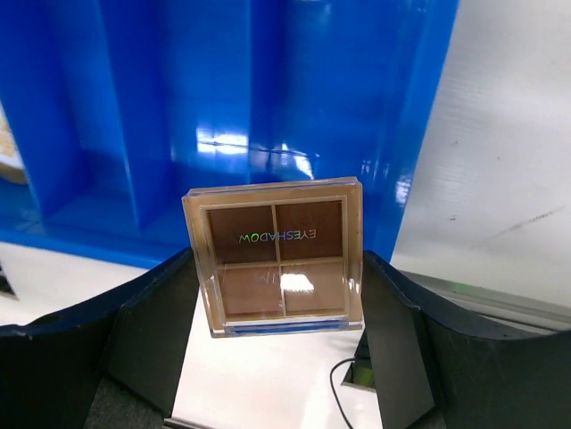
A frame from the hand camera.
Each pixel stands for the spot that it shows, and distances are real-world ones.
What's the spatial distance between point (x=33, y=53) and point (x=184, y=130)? 10.5cm.
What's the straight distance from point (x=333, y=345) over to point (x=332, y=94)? 25.3cm.
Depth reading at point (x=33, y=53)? 22.9cm.
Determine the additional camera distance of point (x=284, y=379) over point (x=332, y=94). 17.4cm.
